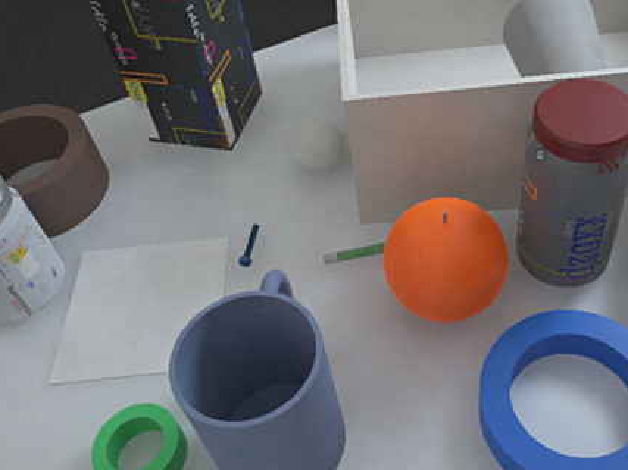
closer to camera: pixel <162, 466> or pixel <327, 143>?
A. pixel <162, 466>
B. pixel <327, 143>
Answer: A. pixel <162, 466>
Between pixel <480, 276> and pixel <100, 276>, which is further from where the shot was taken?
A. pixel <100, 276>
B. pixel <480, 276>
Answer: A. pixel <100, 276>
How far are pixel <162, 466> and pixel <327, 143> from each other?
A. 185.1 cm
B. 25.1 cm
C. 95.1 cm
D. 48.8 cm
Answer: B. 25.1 cm
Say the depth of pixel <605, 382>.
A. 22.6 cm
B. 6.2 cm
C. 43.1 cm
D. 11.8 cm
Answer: C. 43.1 cm
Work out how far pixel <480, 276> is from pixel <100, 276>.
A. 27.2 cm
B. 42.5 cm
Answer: A. 27.2 cm
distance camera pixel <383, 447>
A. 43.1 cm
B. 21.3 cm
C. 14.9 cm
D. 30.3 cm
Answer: A. 43.1 cm
